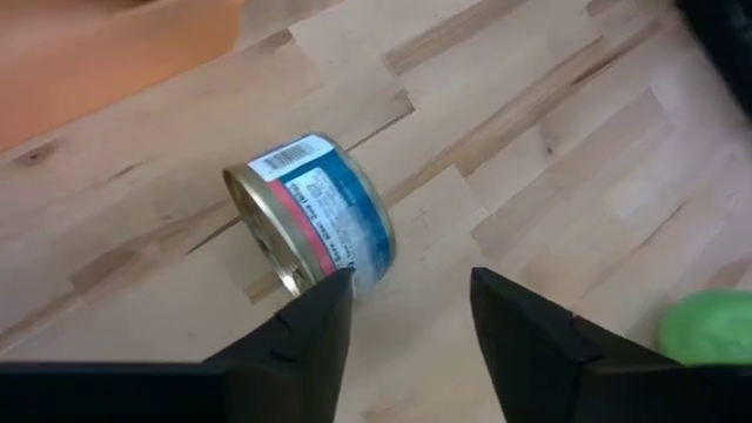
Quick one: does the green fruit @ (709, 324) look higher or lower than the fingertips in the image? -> lower
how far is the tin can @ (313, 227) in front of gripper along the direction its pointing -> approx. 3.8 cm
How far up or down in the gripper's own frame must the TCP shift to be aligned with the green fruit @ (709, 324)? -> 9.4 cm down
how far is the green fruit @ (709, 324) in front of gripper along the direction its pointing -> approx. 10.8 cm
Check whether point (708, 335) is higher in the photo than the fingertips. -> no
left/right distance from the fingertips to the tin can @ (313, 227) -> 3.5 cm left
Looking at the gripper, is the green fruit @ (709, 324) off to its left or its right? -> right
